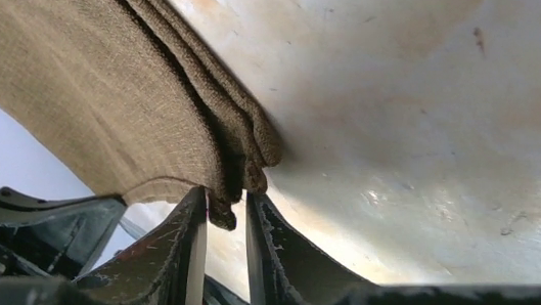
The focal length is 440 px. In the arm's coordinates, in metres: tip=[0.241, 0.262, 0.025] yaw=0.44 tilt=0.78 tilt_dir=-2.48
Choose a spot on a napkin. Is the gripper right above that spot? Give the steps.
Napkin: pixel (60, 36)
Going straight down, the gripper lands at: (233, 185)
Gap right in the image ~ -0.111 m
Gap up in the image ~ -0.010 m (measured parallel to the ground, though from here the point appears above the landing spot)
Image right, in the arm's axes = (cos(yaw), sin(yaw)) = (cos(0.44), sin(0.44)) = (0.905, 0.426)
Image up, in the arm's axes = (-sin(yaw), cos(yaw)) = (-0.426, 0.905)
Move = gap right * image right + gap up * image up = -0.111 * (0.905, 0.426) + (-0.010) * (-0.426, 0.905) = (-0.096, -0.056) m
Target = tip + move = (0.241, 0.262) + (-0.096, -0.056) = (0.145, 0.206) m
Length of the move = sqrt((-0.096)**2 + (-0.056)**2) = 0.111 m
Lined up (within 0.02 m)? 0.111 >= 0.02, so no
